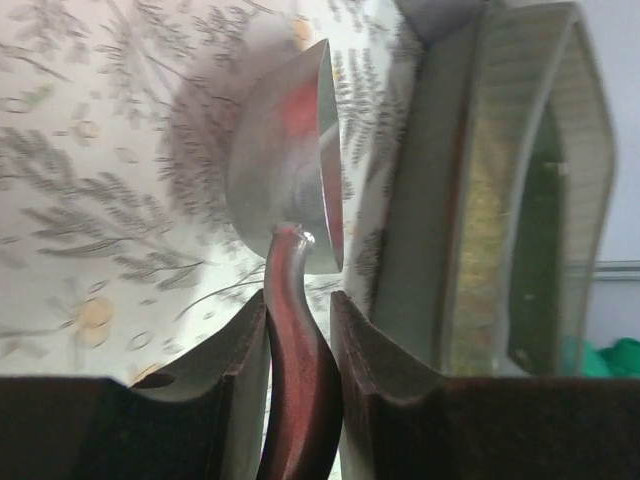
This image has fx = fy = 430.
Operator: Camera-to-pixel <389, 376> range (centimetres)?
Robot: 7.7 centimeters
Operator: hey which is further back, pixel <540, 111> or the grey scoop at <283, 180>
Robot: Pixel <540, 111>
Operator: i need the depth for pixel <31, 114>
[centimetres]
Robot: 14.2 centimeters
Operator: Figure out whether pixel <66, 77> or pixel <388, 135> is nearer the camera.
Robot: Pixel <66, 77>
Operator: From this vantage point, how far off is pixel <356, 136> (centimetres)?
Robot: 29.0 centimeters
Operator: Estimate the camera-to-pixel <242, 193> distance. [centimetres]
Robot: 15.8 centimeters
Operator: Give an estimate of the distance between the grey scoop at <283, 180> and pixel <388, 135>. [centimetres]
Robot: 19.6 centimeters
